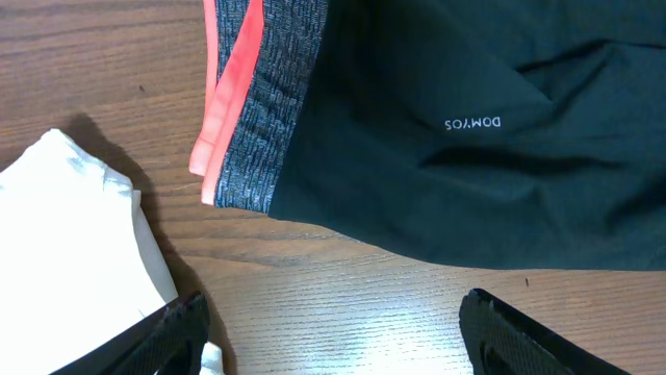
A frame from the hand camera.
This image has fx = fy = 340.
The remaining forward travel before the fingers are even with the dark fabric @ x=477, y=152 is 15.5cm.
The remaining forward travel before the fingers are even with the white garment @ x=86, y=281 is 9.6cm.
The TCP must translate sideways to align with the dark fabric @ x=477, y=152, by 10.1cm right.
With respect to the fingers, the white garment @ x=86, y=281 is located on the left.
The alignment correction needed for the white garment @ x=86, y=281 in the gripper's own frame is 16.0cm left and 7.8cm down.
